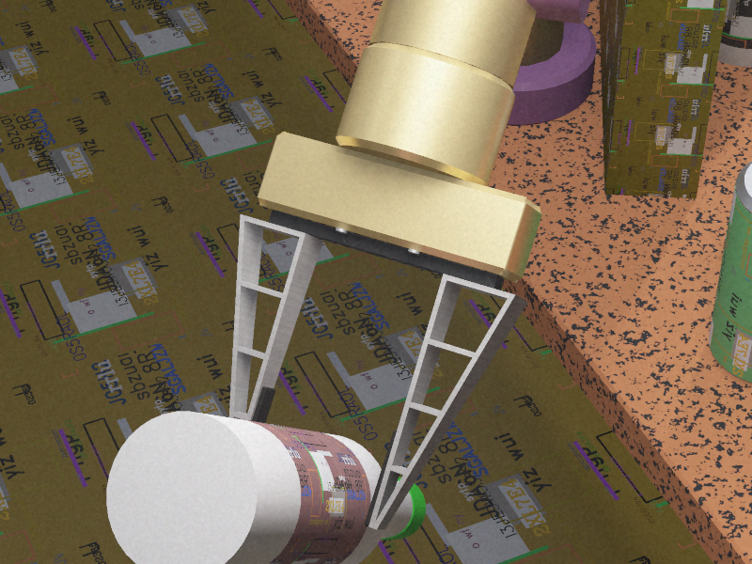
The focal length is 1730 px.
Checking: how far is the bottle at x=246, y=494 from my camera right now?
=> roughly 24.1 inches
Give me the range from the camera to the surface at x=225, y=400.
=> roughly 85.2 inches
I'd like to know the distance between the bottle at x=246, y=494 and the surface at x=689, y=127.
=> roughly 21.0 inches
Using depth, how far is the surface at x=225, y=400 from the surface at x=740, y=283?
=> roughly 51.1 inches
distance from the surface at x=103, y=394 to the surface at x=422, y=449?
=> roughly 59.6 inches
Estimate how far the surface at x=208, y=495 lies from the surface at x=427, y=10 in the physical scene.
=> roughly 8.7 inches
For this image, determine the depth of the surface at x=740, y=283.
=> roughly 36.7 inches
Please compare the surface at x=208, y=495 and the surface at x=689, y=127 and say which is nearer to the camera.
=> the surface at x=208, y=495
